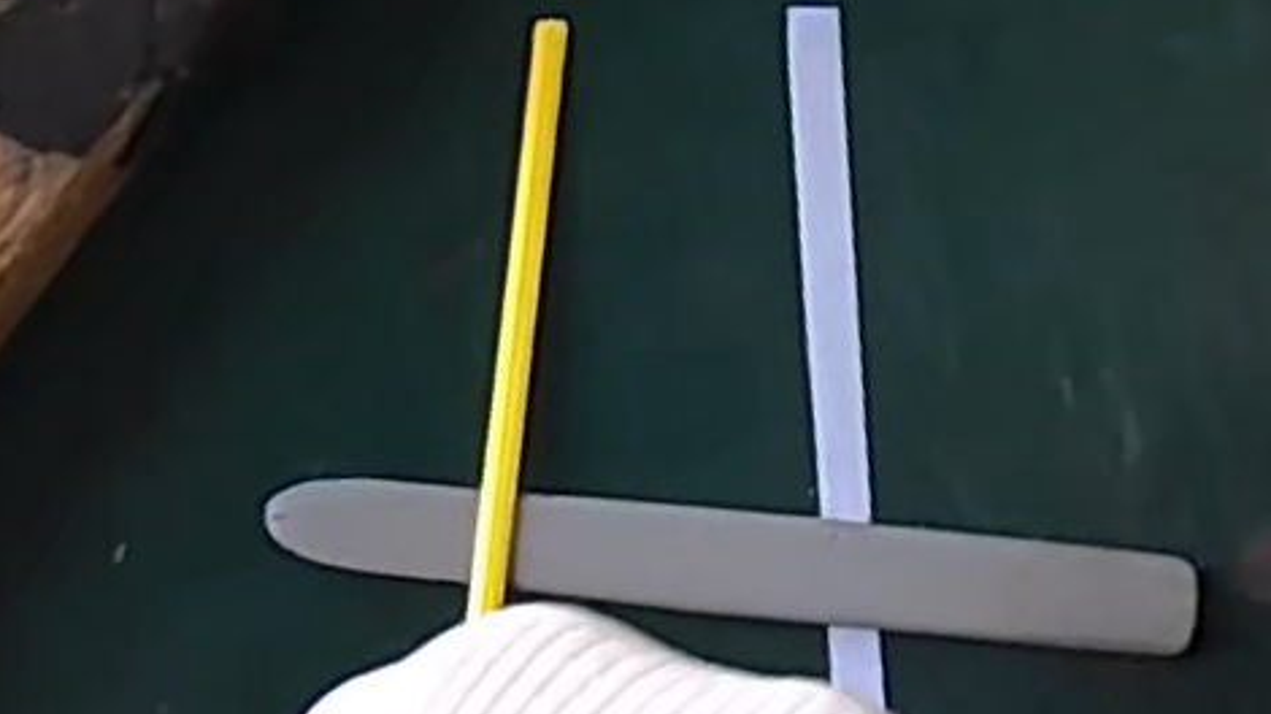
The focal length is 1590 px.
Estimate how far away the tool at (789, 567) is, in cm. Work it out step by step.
Opposite edges: (265, 520), (1202, 608)
Real size across the view ≈ 13.3 cm
Apparent size = √((1202 - 265)² + (608 - 520)²) = 941 px
Distance = focal length · real size / apparent size = 1590 · 13.3 / 941 = 22.5 cm
